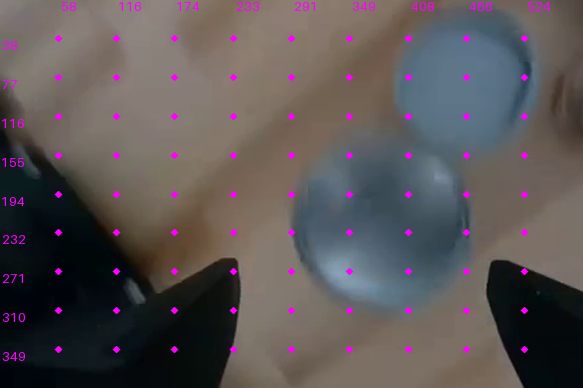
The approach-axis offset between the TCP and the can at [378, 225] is five centimetres.
